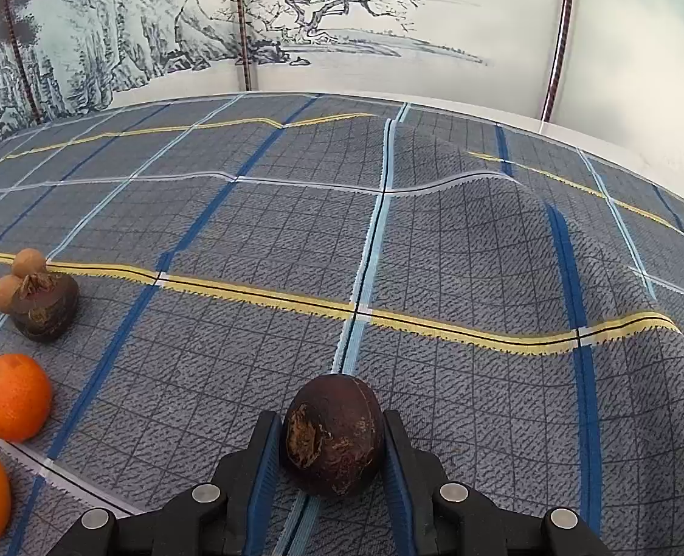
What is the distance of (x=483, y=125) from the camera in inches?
14.12

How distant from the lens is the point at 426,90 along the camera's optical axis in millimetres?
525

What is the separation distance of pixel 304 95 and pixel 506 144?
0.779ft

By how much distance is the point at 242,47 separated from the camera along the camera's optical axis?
0.518m

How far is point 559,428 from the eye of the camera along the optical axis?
118 millimetres

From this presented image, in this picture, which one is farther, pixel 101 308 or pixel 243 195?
pixel 243 195

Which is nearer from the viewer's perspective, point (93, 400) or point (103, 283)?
point (93, 400)

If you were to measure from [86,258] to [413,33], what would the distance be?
52.4cm

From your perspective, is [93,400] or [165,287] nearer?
[93,400]

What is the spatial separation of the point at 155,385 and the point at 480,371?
0.131 metres

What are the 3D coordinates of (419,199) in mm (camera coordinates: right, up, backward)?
(49, 50, -230)

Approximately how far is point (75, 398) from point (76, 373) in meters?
0.013

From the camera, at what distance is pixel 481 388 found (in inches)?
5.28

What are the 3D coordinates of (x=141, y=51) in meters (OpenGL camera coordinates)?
(-0.342, 0.414, -0.502)

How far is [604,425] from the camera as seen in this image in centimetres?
11.0

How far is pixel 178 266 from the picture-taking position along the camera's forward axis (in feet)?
0.600

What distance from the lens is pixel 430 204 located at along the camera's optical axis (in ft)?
0.734
